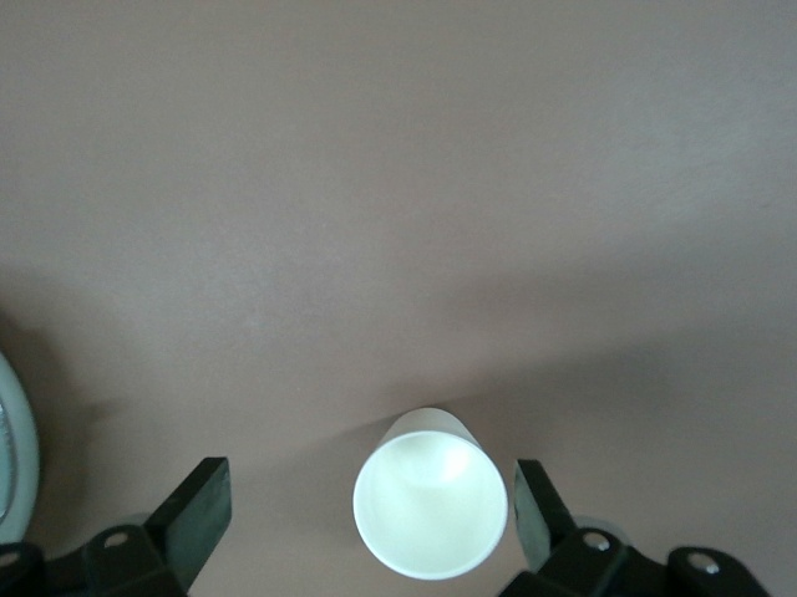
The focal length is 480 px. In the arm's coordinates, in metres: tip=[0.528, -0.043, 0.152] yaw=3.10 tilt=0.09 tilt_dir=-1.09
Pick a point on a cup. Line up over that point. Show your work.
Cup: pixel (455, 484)
Where the gripper would land: (397, 393)
Offset right in the image ≈ 0.037 m
Offset up in the image ≈ -0.057 m
Image right, in the arm's axes = (cos(yaw), sin(yaw)) = (cos(3.10), sin(3.10)) = (-0.999, 0.042)
Image up, in the arm's axes = (-sin(yaw), cos(yaw)) = (-0.042, -0.999)
Move = offset right × image right + offset up × image up = 0.037 × (-0.999, 0.042) + (-0.057) × (-0.042, -0.999) = (-0.035, 0.058) m
New position = tip + move = (0.528, -0.043) + (-0.035, 0.058) = (0.493, 0.015) m
Distance to move = √((-0.035)² + 0.058²) = 0.068 m
Lined up to begin with (within 0.02 m)? 0.068 ≥ 0.02, so no
